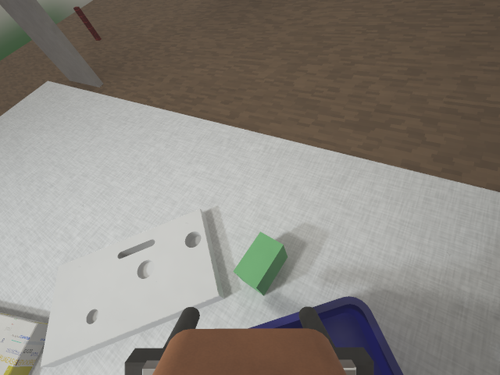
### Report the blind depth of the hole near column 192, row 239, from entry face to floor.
0.013 meters.

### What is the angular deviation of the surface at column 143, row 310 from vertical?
90 degrees.

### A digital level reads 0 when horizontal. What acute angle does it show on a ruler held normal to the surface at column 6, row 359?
90 degrees.

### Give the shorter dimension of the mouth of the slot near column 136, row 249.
0.008 meters.

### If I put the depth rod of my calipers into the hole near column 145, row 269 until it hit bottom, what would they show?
0.006 meters.

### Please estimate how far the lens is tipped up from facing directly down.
37 degrees.

